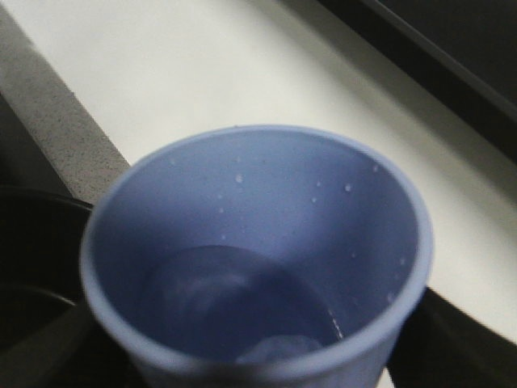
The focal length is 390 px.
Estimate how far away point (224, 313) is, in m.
0.135
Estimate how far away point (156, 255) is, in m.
0.118
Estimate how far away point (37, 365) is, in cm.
6.7
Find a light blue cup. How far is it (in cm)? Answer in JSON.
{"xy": [259, 202], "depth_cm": 13.3}
